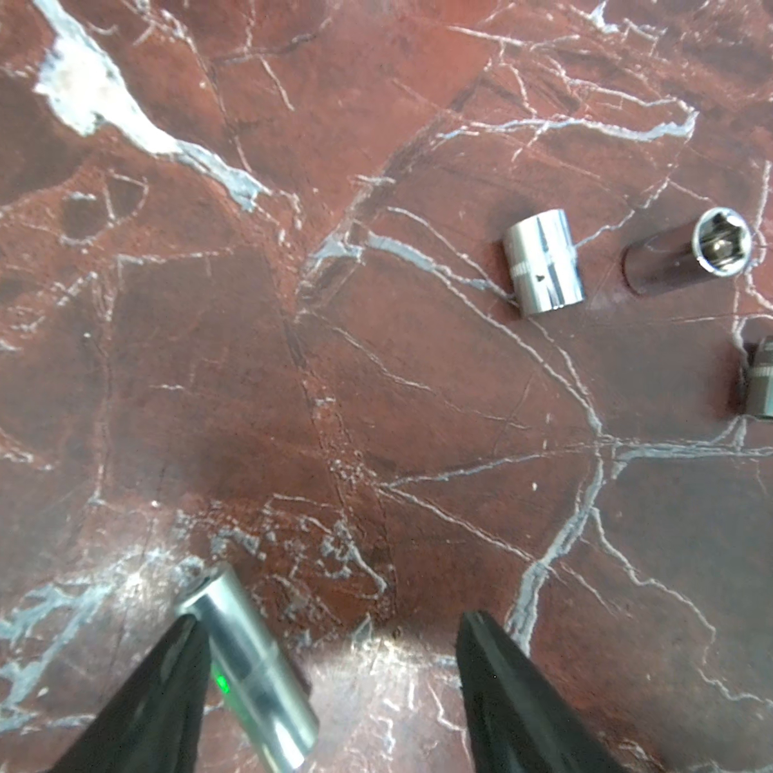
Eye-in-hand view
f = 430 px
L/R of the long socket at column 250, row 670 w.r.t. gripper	Left
